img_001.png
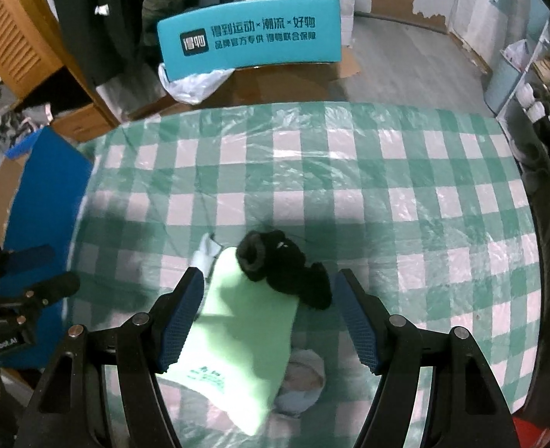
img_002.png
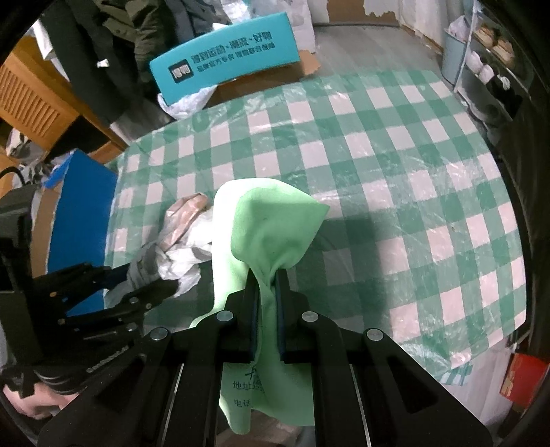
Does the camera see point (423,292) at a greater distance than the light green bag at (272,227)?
Yes.
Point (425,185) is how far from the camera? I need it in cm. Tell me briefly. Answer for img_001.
Close to 22.0 cm.
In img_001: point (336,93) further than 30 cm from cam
Yes.
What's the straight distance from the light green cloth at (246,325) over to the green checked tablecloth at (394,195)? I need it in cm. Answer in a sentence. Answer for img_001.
The distance is about 18.9 cm.
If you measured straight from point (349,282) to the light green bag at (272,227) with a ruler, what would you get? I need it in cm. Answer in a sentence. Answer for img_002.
The distance is about 11.1 cm.
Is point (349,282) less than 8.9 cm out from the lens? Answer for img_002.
No.
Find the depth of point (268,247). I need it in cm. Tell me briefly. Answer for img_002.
13.2 cm.
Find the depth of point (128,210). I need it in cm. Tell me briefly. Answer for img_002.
Approximately 28.1 cm.
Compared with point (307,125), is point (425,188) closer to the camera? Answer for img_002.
Yes.
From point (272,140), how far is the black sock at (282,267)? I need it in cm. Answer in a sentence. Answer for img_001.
It comes to 14.0 cm.
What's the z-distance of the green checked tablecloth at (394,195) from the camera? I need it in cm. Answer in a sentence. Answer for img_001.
The camera is 22.3 cm from the green checked tablecloth at (394,195).
